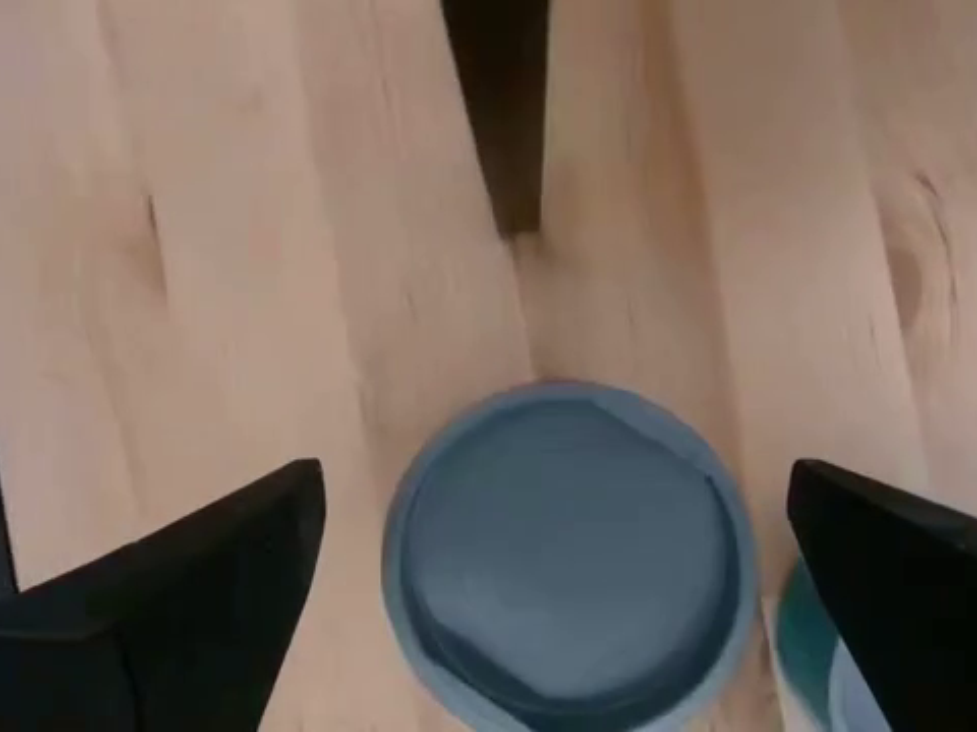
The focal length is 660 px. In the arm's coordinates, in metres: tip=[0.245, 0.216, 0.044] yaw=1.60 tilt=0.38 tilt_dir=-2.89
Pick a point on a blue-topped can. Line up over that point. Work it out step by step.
Blue-topped can: at (568, 560)
Going straight down, the gripper lands at: (566, 472)
Error right in the image ≈ 0.001 m
Error up in the image ≈ -0.016 m
Image right, in the arm's axes = (cos(yaw), sin(yaw)) = (cos(1.60), sin(1.60)) = (-0.029, 1.000)
Image up, in the arm's axes = (-sin(yaw), cos(yaw)) = (-1.000, -0.029)
Move = error right * image right + error up * image up = 0.001 * (-0.029, 1.000) + (-0.016) * (-1.000, -0.029) = (0.016, 0.001) m
New position = tip + move = (0.245, 0.216) + (0.016, 0.001) = (0.261, 0.217) m
Length of the move = sqrt(0.016^2 + 0.001^2) = 0.016 m
Lined up before the move (within 0.02 m)? 0.016 < 0.02, so yes
